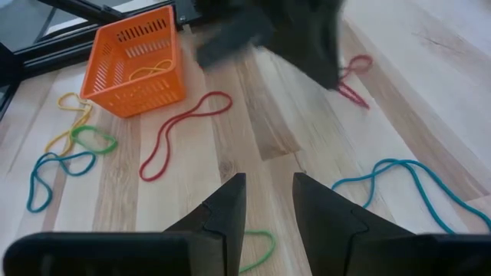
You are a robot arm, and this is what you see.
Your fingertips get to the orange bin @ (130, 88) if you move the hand 13.9 cm to the left, 1.3 cm up and 18.1 cm forward.
